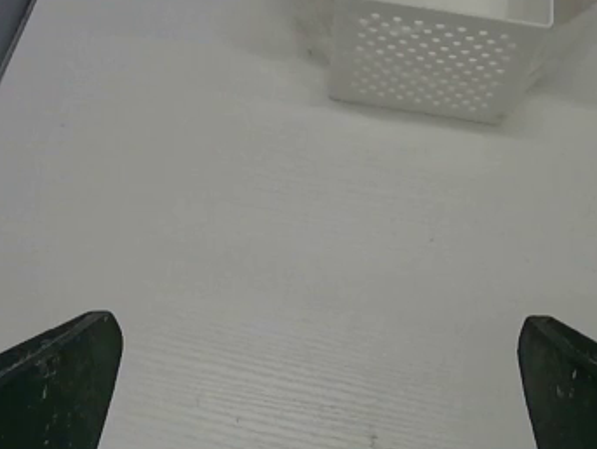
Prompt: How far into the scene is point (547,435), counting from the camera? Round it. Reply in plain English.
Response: Along the camera's viewing axis, point (547,435) is 0.13 meters out.

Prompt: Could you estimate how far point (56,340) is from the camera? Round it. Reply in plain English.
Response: Point (56,340) sits 0.13 meters from the camera.

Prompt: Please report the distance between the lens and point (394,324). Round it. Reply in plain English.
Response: The distance from the camera to point (394,324) is 0.39 meters.

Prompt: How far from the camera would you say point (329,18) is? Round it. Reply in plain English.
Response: The distance from the camera to point (329,18) is 0.42 meters.

